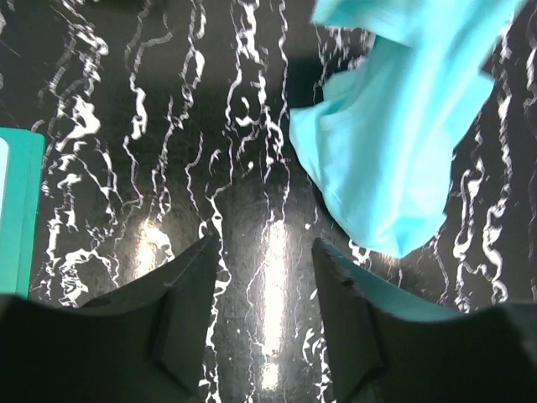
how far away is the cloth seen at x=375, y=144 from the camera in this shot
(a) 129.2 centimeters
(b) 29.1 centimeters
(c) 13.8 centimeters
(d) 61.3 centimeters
(b)
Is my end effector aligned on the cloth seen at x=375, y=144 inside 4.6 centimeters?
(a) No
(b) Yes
(a)
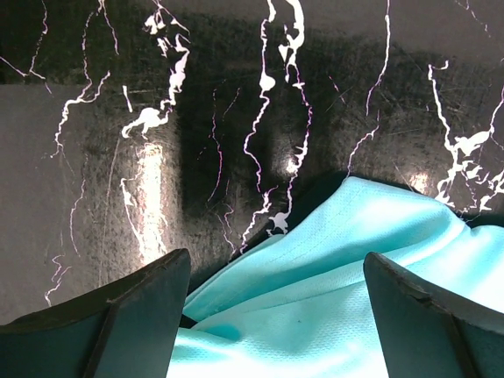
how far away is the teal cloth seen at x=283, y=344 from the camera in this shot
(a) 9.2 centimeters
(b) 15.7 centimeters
(b)
